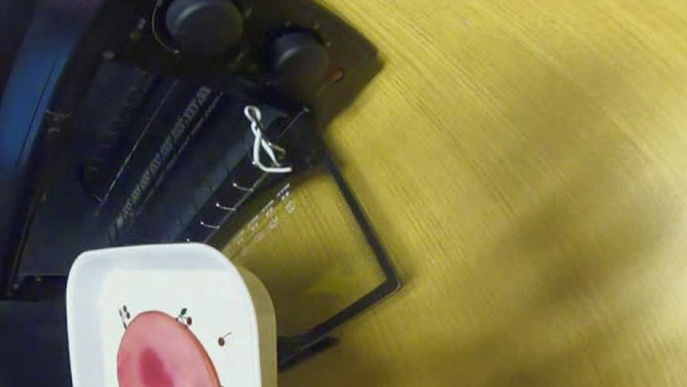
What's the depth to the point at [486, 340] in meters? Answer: 0.246 meters
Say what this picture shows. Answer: A black toaster oven with its glass door open sits on a light wooden surface, with a white container marked with a pink shape and small cherry designs in the foreground.
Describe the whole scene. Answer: A black appliance that looks like a toaster oven stands on the left with its glass door open and two round knobs near the top. A white piece resembling a twisted string or handle is by the opening, and a white container with a pink shape and little cherries is at the bottom. The right side is mostly bare, yellowish wood with some soft shadows.
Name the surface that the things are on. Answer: They are on a light, yellowish wooden surface with visible grain.
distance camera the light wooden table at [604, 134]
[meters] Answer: 0.219 meters
